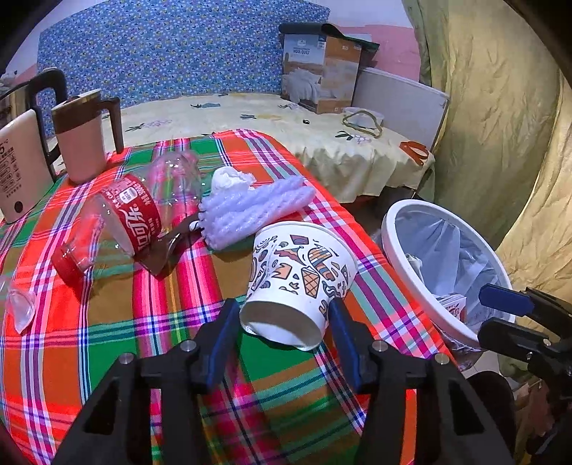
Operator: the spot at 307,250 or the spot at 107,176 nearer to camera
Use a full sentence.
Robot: Comparing the spot at 307,250 with the spot at 107,176, the nearer to the camera is the spot at 307,250.
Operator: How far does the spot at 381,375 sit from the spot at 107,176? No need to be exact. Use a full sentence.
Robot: A straight line from the spot at 107,176 to the spot at 381,375 would be 363 millimeters long.
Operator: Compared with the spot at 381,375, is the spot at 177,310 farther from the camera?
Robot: Yep.
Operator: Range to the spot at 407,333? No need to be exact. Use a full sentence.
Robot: Measured from the camera, the spot at 407,333 is 139 millimeters away.
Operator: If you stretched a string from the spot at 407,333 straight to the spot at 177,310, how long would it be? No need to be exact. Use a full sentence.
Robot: Taking depth into account, the spot at 407,333 and the spot at 177,310 are 166 millimeters apart.
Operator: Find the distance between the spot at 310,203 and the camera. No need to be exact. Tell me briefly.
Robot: The camera depth at the spot at 310,203 is 233 millimeters.
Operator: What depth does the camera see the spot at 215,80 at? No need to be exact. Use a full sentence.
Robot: By my estimate, the spot at 215,80 is 1007 millimeters from the camera.
